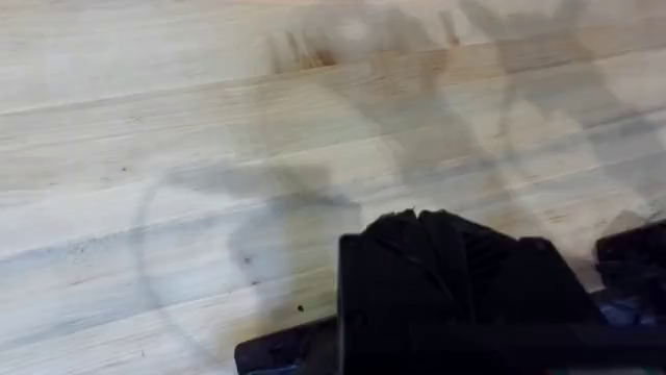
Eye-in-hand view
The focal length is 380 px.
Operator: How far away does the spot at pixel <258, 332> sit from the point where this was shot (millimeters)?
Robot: 430 mm
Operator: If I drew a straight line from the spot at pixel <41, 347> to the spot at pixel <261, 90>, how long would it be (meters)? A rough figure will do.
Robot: 0.35 m
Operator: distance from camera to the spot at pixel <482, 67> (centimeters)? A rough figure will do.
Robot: 49 cm
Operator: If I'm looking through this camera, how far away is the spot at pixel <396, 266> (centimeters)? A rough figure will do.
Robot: 15 cm
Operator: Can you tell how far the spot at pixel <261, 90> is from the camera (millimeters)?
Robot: 427 mm
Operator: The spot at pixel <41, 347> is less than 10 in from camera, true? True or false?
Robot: False
